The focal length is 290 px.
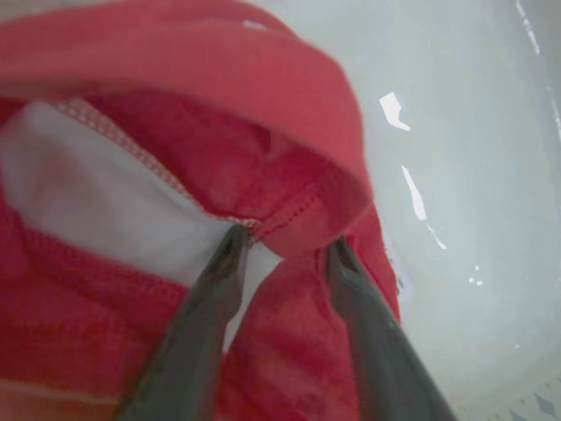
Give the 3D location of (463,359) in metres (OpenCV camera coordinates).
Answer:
(0.086, 0.070, 0.128)

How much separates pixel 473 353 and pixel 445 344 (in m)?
0.01

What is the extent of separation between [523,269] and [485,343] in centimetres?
3.8

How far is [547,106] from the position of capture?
0.11 m

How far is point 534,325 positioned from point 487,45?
122 mm

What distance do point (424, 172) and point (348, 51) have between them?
0.06 m

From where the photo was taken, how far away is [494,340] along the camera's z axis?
126 millimetres

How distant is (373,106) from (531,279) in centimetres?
10.6

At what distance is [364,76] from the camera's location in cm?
11.8

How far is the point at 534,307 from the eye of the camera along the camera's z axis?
122 mm

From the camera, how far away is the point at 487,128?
0.396 feet

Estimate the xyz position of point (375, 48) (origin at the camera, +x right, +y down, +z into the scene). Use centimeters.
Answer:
(3.8, -6.5, 11.6)

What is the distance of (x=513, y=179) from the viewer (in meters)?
0.12

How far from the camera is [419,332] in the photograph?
13.5 cm

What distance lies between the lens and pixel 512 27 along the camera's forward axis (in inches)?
4.18

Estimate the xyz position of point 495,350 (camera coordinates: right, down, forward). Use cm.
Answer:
(9.9, 6.4, 12.4)

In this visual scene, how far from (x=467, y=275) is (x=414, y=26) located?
11.2 cm

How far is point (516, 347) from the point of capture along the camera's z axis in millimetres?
122
